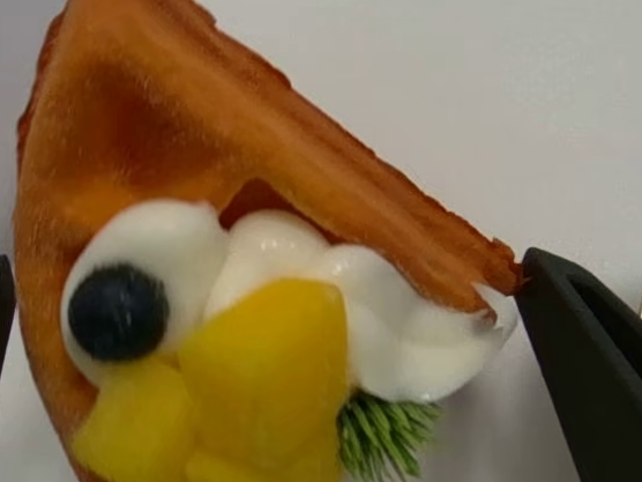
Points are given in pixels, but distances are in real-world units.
Between the point at (500, 421) and the point at (603, 87), what's the distance? A rough figure will do.
3 in
Of the two, the point at (603, 87) and the point at (500, 421), which is closest to the camera?
The point at (500, 421)
Quick one: depth of the point at (512, 366)? A rough figure will do.
6 in
Report the depth value at the point at (636, 466). A rough figure will do.
4 in
distance from the point at (468, 21) to the point at (636, 466)? A rough figure will do.
5 in
Work out how far the point at (363, 4) is from the camera's viewpoint. A rough figure will do.
8 in
please estimate depth for the point at (401, 45)
A rough figure will do.
8 in
